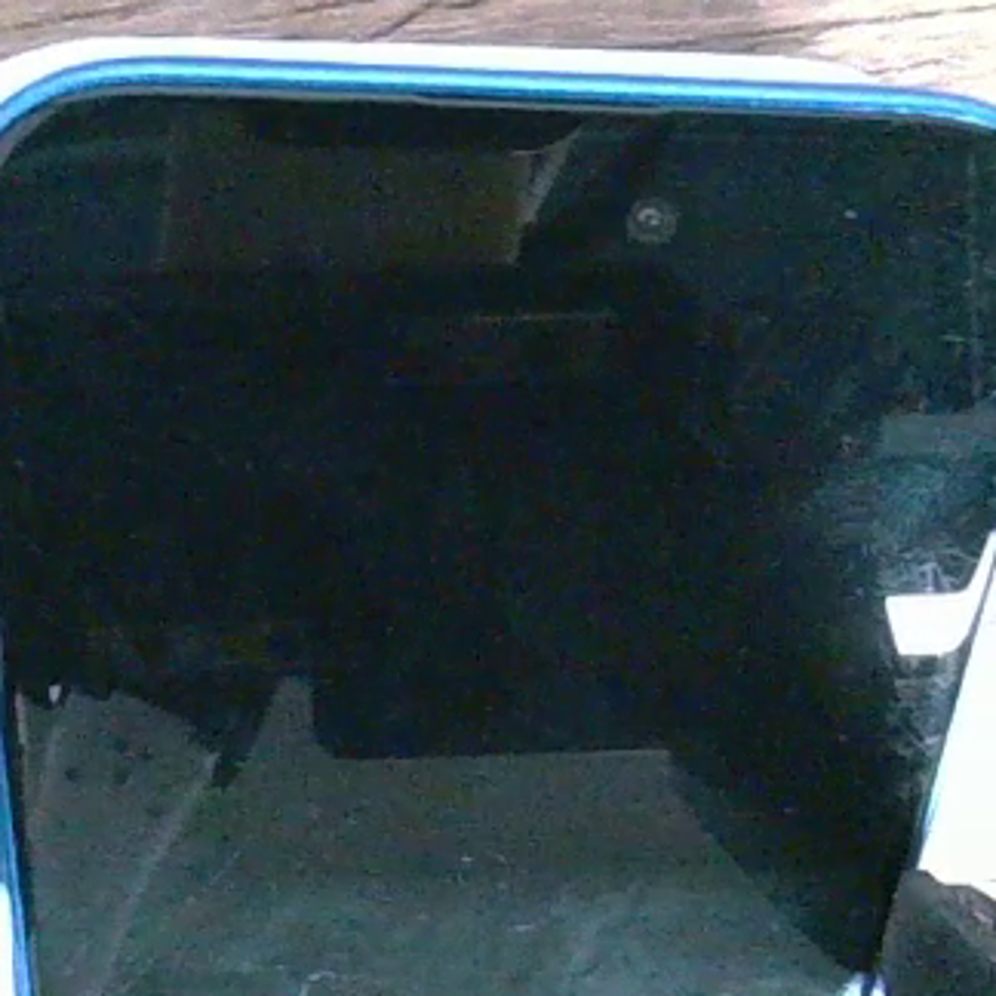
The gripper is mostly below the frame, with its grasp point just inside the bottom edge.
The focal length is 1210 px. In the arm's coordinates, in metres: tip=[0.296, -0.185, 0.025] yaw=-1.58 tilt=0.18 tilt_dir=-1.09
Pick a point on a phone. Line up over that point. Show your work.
Phone: at (468, 465)
Where the gripper would land: (376, 962)
Offset right in the image ≈ 0.006 m
Offset up in the image ≈ 0.041 m
Image right, in the arm's axes = (cos(yaw), sin(yaw)) = (cos(-1.58), sin(-1.58)) = (-0.009, -1.000)
Image up, in the arm's axes = (-sin(yaw), cos(yaw)) = (1.000, -0.009)
Move = offset right * image right + offset up * image up = 0.006 * (-0.009, -1.000) + 0.041 * (1.000, -0.009) = (0.041, -0.006) m
New position = tip + move = (0.296, -0.185) + (0.041, -0.006) = (0.337, -0.191) m
Length of the move = sqrt(0.041^2 + (-0.006)^2) = 0.041 m
Lined up before the move (within 0.02 m)? 0.041 >= 0.02, so no
